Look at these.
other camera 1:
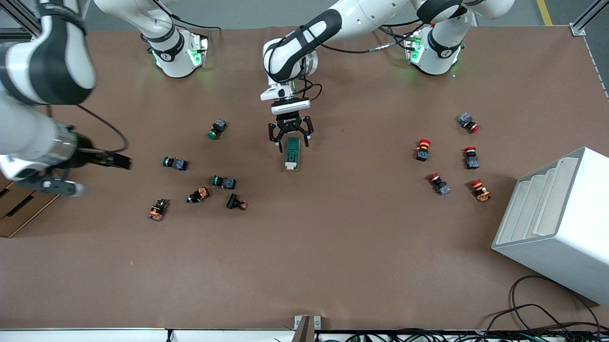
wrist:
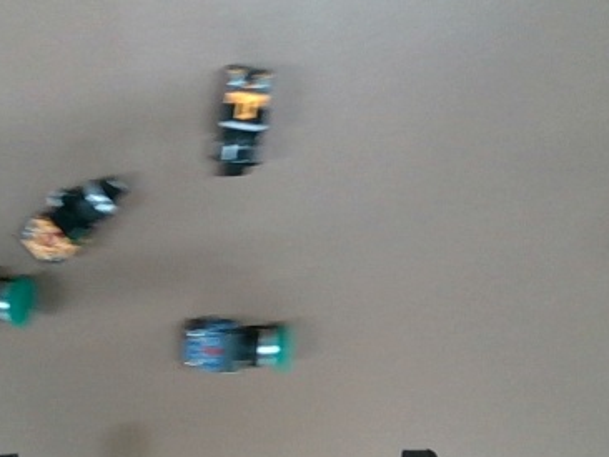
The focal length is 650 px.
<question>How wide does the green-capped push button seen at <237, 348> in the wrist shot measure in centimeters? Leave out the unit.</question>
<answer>3.9</answer>
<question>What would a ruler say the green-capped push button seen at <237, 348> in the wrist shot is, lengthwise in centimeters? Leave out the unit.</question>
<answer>8.5</answer>
